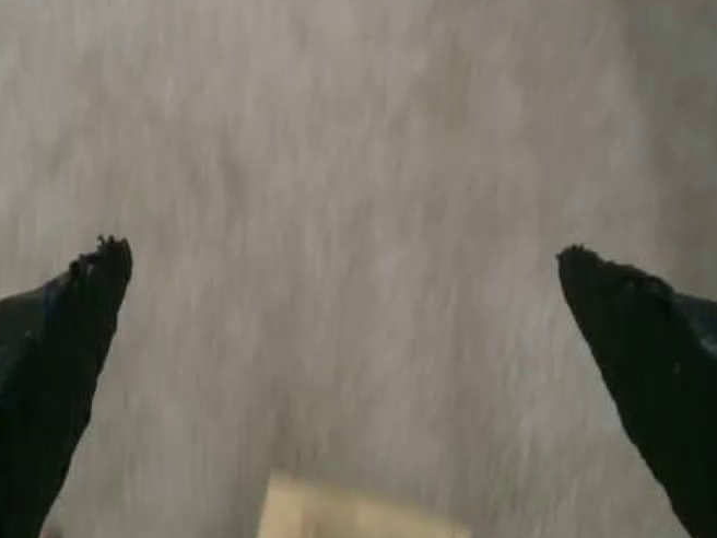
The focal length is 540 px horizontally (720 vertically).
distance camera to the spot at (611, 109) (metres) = 0.41
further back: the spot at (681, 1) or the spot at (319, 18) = spot at (681, 1)
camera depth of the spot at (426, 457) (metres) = 0.28
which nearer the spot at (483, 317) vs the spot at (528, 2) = spot at (483, 317)
